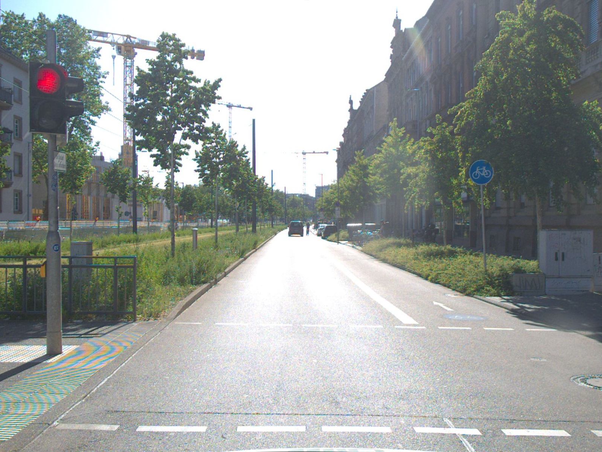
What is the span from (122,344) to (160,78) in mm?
9489

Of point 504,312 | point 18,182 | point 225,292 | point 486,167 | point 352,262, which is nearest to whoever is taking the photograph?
point 504,312

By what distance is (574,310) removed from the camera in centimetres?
1112

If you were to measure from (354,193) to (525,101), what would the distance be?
41.7 metres

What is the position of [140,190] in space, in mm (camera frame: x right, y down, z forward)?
(-12211, -2570, 46410)

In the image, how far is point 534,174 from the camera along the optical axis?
48.6 feet

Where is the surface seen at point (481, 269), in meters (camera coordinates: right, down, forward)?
(4.59, 1.06, 15.46)

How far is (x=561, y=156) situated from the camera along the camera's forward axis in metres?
14.6

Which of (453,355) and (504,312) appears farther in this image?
(504,312)

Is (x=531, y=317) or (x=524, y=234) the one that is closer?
(x=531, y=317)

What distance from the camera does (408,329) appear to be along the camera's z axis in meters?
9.27

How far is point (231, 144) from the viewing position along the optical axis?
85.8ft

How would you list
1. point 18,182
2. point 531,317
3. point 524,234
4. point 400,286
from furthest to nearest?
point 18,182 > point 524,234 > point 400,286 > point 531,317

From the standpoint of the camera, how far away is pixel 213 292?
13528 mm

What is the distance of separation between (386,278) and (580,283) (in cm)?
583

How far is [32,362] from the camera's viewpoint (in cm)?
664

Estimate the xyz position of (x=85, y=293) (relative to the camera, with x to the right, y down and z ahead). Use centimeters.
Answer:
(-397, 118, 1123)

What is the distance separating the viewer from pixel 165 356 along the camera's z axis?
715 cm

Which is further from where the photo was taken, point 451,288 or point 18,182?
point 18,182

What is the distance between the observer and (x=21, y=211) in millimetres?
55510

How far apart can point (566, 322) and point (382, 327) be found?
3203mm

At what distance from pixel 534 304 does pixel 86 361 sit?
878cm

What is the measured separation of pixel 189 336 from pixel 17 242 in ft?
72.5
